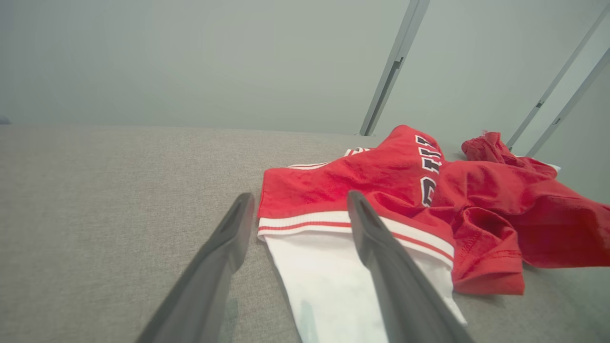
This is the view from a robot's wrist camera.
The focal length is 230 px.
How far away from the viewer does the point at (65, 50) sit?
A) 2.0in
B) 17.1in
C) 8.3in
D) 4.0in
B)
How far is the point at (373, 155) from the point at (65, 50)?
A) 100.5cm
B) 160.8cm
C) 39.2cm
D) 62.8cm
D)
